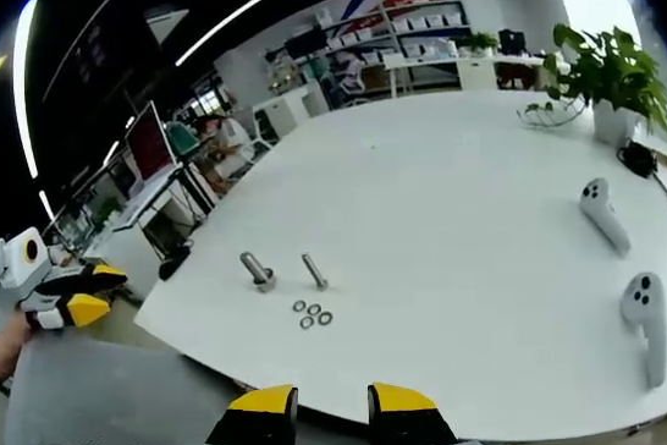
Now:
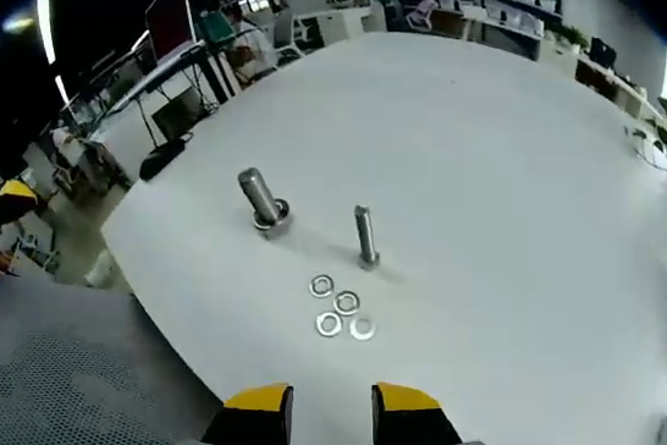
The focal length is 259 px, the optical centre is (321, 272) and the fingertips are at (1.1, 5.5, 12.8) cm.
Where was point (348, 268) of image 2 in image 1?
[312, 293]
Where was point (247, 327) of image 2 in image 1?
[261, 342]
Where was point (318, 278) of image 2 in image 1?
[296, 303]
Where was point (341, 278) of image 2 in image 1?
[309, 299]
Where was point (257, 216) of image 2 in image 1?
[255, 280]
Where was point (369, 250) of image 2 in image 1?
[319, 279]
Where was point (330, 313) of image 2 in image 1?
[306, 319]
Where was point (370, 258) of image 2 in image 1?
[321, 283]
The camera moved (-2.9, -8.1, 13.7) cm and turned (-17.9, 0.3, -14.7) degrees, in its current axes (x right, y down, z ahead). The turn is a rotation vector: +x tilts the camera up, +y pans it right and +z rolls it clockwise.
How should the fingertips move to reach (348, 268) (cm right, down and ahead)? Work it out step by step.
In image 1: (312, 293)
Lens distortion: small
With the camera's turn undone = (312, 293) rotated by (17.9, -0.3, 14.7) degrees = (316, 209)
Parallax in y = 209 - 268 = -59 px
Pixels from centre = 209 - 272 = -63 px
Depth = (focal length × move down - pixels from centre × move ahead) / parallax = (259 × (-8.1) - (-63) × 13.7) / (-59) = (-2097.9 - (-863.1)) / (-59) = -1234.8 / (-59) = 20.9 cm
Right of the camera = (x - centre x) × depth / focal length = (348 - 321) × 20.9 / 259 = 2.2 cm
Down from the camera = (y - centre y) × depth / focal length = (268 - 272) × 20.9 / 259 = -0.3 cm
From the fingertips = (right, down, depth) - fingertips = (2.2, -0.3, 20.9) - (1.1, 5.5, 12.8) = (1.1, -5.8, 8.1) cm
Between the fingers? no
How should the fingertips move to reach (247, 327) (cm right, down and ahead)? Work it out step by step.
In image 1: (261, 342)
Lens distortion: small
With the camera's turn undone = (261, 342) rotated by (17.9, -0.3, 14.7) degrees = (256, 243)
Parallax in y = 243 - 327 = -84 px
Pixels from centre = 243 - 272 = -29 px
Depth = (focal length × move down - pixels from centre × move ahead) / parallax = (259 × (-8.1) - (-29) × 13.7) / (-84) = (-2097.9 - (-397.3)) / (-84) = -1700.6 / (-84) = 20.2 cm
Right of the camera ≈ -6.1 cm
Down from the camera ≈ 4.5 cm
From the fingertips = (right, down, depth) - fingertips = (-6.1, 4.5, 20.2) - (1.1, 5.5, 12.8) = (-7.2, -1.0, 7.4) cm
Between the fingers? no
